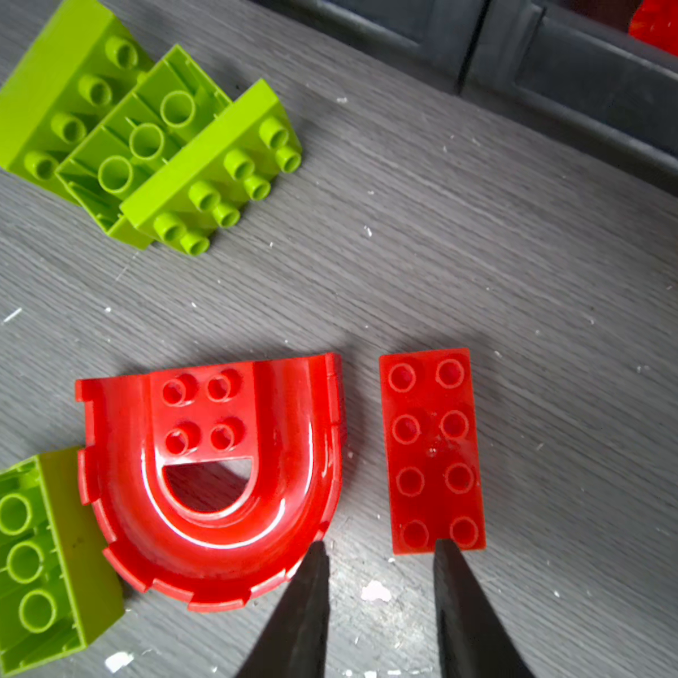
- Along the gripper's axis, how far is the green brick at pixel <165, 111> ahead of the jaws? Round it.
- It's 0.09 m.
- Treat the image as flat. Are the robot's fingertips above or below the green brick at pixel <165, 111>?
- In the image, the robot's fingertips are below the green brick at pixel <165, 111>.
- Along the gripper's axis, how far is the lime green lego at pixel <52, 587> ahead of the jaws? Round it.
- It's 0.02 m.
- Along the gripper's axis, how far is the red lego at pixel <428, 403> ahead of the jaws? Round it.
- It's 0.04 m.
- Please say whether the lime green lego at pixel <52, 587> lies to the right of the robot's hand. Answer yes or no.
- No
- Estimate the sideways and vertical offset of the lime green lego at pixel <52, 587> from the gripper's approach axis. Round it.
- Shift 0.12 m to the left and 0.05 m down.
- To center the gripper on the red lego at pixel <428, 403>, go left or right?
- Right.
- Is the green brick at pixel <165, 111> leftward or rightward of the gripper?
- Left.
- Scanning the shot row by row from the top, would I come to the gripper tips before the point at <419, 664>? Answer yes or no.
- Yes.
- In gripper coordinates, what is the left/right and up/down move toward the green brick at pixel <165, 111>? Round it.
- In the end effector's frame, pointing the fingers straight at the green brick at pixel <165, 111> calls for a shift of 0.08 m to the left and 0.10 m up.
